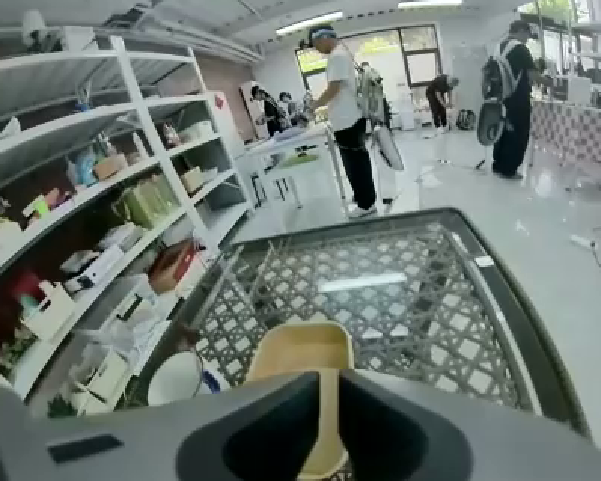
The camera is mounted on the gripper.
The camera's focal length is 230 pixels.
Find any container. Give the pixel, then the depth in cm.
(x=302, y=359), 27cm

From the camera, how far is the surface at (x=189, y=205) (cm)? Round it. Number only.
170

